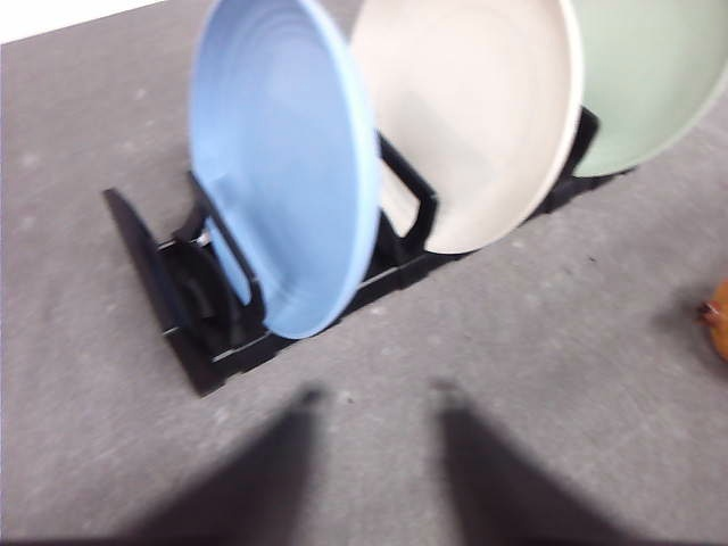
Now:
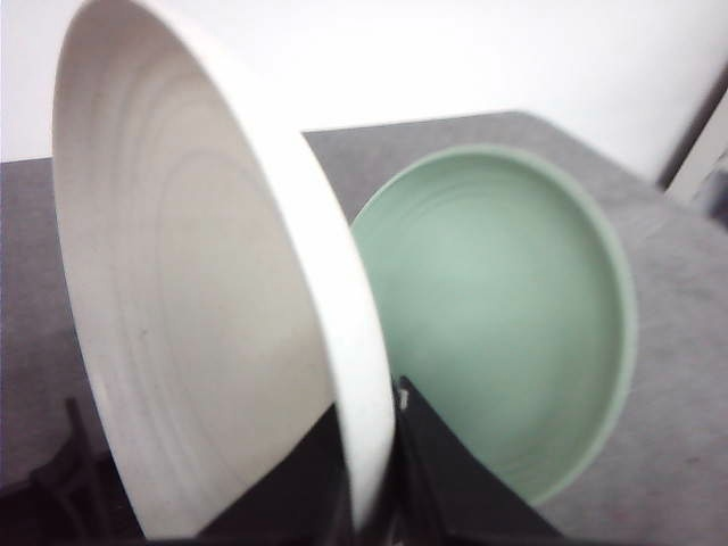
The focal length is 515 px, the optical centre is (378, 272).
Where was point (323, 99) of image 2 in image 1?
out of view
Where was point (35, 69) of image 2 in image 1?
out of view
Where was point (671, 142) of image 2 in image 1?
out of view
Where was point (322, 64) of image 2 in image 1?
out of view
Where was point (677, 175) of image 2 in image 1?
out of view
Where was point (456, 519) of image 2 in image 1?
on the gripper
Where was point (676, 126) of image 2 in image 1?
out of view
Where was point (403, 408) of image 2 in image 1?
on the gripper
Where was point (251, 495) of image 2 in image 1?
on the gripper
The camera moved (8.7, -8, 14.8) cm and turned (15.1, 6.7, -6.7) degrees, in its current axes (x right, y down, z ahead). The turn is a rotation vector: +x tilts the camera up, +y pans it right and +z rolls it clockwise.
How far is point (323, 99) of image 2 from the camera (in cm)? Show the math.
Match in image 1: out of view, so can't triangulate
Depth by eye ≈ 66.2 cm
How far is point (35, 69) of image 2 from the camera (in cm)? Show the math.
Match in image 1: out of view, so can't triangulate
Depth by eye ≈ 46.9 cm
